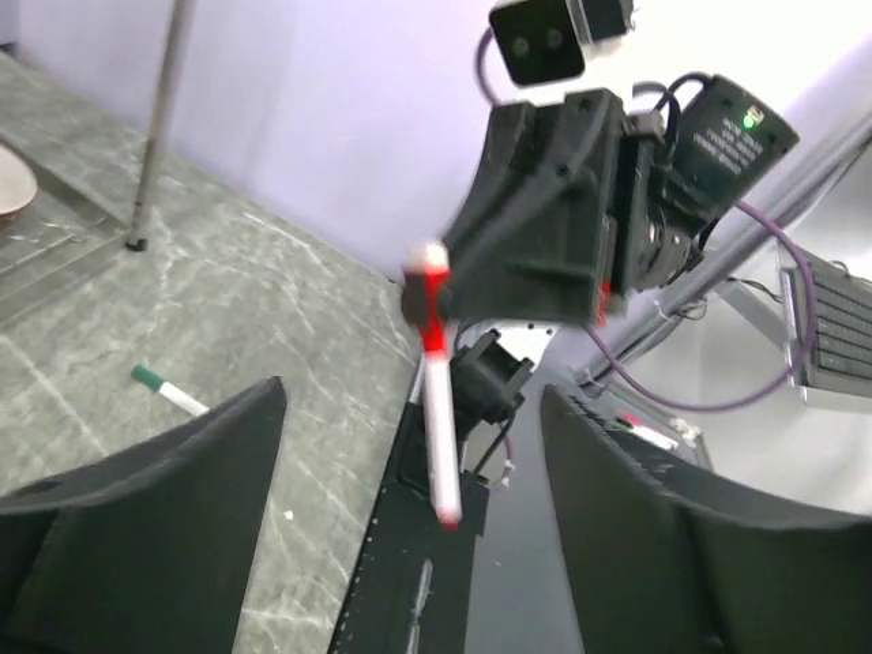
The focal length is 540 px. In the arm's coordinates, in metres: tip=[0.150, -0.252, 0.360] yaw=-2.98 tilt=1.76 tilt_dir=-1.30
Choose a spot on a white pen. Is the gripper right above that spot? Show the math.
White pen: pixel (428, 262)
Spot straight below the gripper: below the picture
Gap right in the picture ≈ -0.001 m
Gap up in the picture ≈ 0.054 m
Picture right, in the arm's axes = (cos(yaw), sin(yaw)) = (cos(-2.98), sin(-2.98)) = (-0.987, -0.161)
Picture up, in the arm's axes = (-sin(yaw), cos(yaw)) = (0.161, -0.987)
Move = gap right × picture right + gap up × picture up = -0.001 × (-0.987, -0.161) + 0.054 × (0.161, -0.987) = (0.010, -0.053) m
Goal = tip + move = (0.150, -0.252) + (0.010, -0.053) = (0.160, -0.305) m
Distance to move = √(0.010² + (-0.053)²) = 0.054 m
Lined up (within 0.02 m)? 0.054 ≥ 0.02, so no
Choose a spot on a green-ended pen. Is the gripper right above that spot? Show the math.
Green-ended pen: pixel (143, 375)
Spot straight below the gripper: below the picture
Gap right in the picture ≈ -0.125 m
Gap up in the picture ≈ 0.252 m
Picture right, in the arm's axes = (cos(yaw), sin(yaw)) = (cos(-2.98), sin(-2.98)) = (-0.987, -0.161)
Picture up, in the arm's axes = (-sin(yaw), cos(yaw)) = (0.161, -0.987)
Move = gap right × picture right + gap up × picture up = -0.125 × (-0.987, -0.161) + 0.252 × (0.161, -0.987) = (0.164, -0.229) m
Goal = tip + move = (0.150, -0.252) + (0.164, -0.229) = (0.314, -0.481) m
Distance to move = √(0.164² + (-0.229)²) = 0.282 m
Lined up (within 0.02 m)? 0.282 ≥ 0.02, so no
